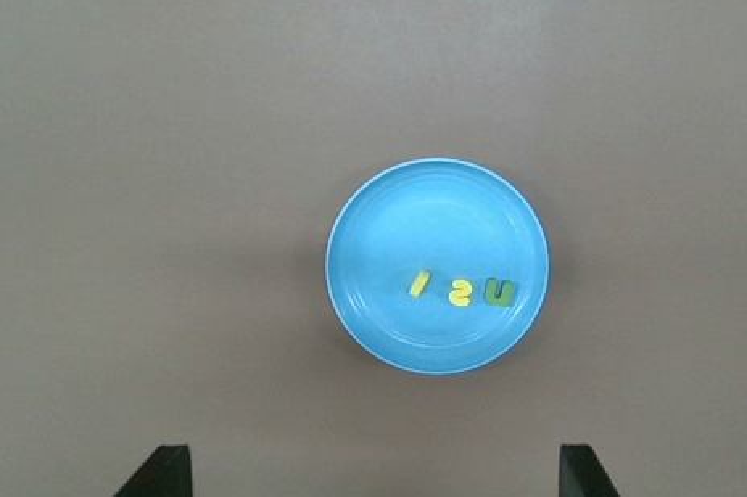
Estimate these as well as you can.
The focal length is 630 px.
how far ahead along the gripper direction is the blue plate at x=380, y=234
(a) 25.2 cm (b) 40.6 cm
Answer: (b)
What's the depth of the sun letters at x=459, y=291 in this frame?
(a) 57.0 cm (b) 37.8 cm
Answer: (a)
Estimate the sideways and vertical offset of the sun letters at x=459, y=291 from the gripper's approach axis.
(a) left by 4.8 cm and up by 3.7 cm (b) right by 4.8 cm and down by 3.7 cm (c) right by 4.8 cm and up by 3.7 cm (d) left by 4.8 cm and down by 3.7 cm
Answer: (b)
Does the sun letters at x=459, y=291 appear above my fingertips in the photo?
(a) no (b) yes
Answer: (b)
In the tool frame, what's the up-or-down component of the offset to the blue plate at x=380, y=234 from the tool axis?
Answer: Up by 1.6 cm
